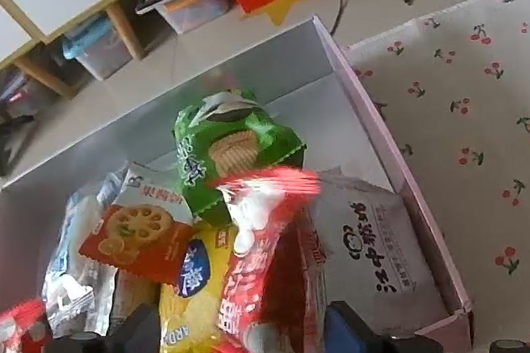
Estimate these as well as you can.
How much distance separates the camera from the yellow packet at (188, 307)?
0.218m
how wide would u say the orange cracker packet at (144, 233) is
0.045m
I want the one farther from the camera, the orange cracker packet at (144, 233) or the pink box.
the pink box
